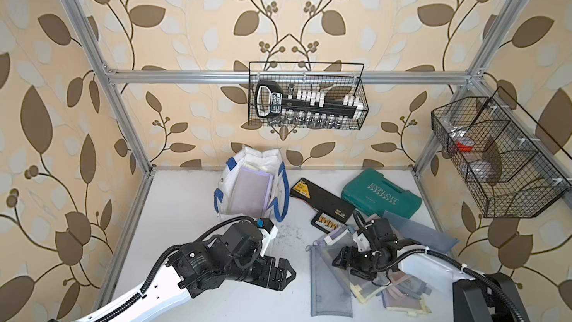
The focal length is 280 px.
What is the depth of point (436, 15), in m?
0.813
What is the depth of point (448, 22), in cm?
82.8
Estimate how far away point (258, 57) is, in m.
0.910
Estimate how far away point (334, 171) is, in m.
1.223
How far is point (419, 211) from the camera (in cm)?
107.4
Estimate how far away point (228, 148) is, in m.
1.189
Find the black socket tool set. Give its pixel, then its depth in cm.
(275, 102), 86.4 cm
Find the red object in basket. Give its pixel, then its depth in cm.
(465, 144), 82.3 cm
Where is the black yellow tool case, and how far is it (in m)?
(332, 211), 1.062 m
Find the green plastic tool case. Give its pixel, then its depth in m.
(369, 190), 1.092 m
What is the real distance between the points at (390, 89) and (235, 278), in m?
0.839
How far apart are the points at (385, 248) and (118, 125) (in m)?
1.003
